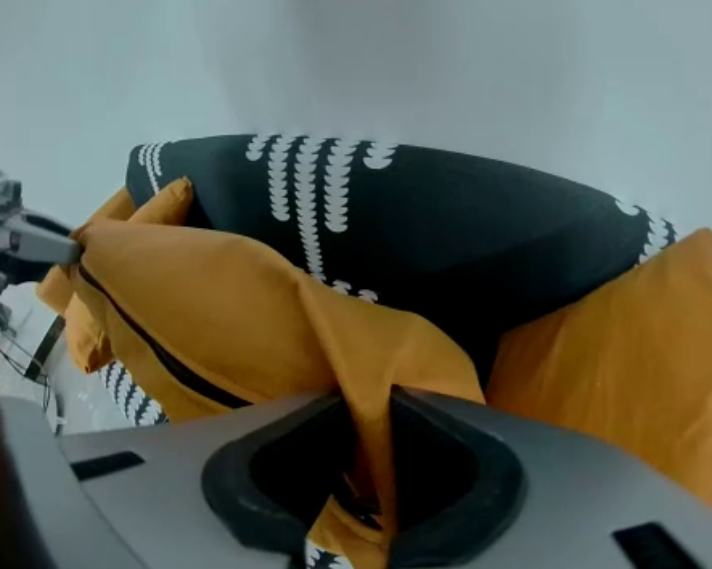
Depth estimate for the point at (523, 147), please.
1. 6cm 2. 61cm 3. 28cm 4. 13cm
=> 3
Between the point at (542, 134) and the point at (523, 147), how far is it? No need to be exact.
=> 3cm
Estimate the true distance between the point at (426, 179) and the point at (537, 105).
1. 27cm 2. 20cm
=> 2
